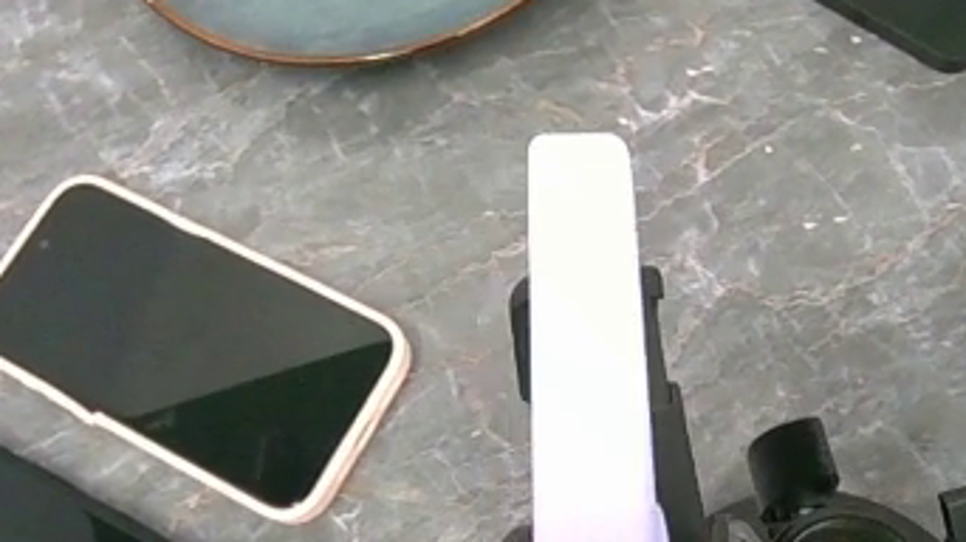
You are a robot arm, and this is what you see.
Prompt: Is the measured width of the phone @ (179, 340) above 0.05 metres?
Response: yes

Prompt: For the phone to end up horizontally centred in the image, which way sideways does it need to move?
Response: right

